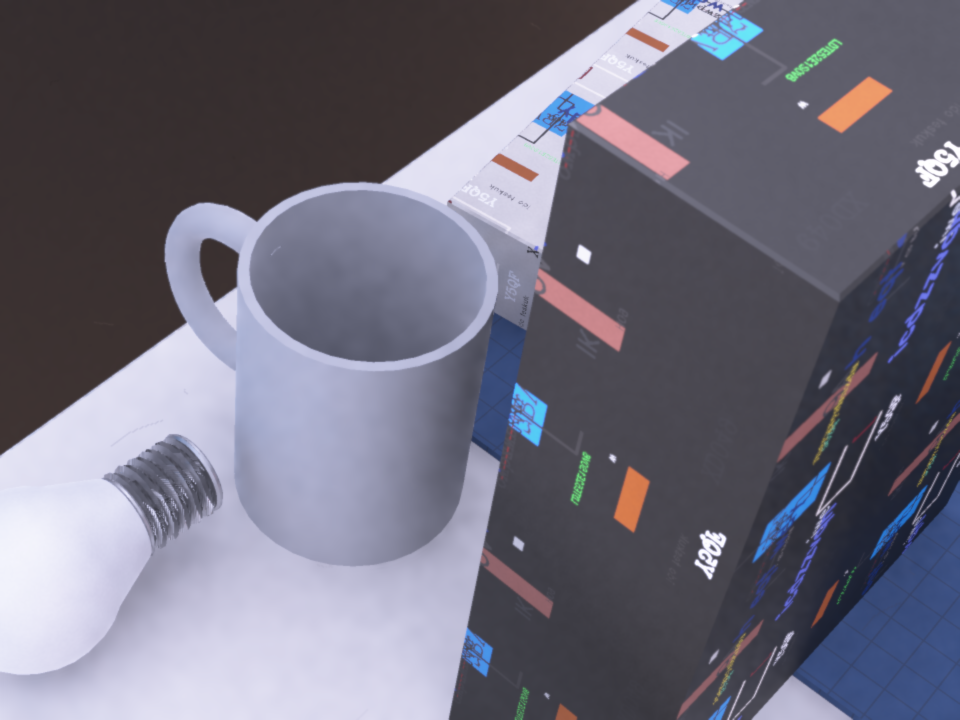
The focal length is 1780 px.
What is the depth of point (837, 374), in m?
0.330
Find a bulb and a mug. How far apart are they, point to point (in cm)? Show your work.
Bulb: at (90, 549), depth ≈ 45.8 cm
Mug: at (336, 420), depth ≈ 46.6 cm
Gap in the image plane ≈ 7.1 cm
Depth gap = 46.6 - 45.8 = 0.8 cm
Total distance = √(gap in the image plane² + depth gap²) = √(7.1² + 0.8²) = 7.1 cm
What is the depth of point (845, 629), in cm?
51.7
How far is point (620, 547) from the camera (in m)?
0.383
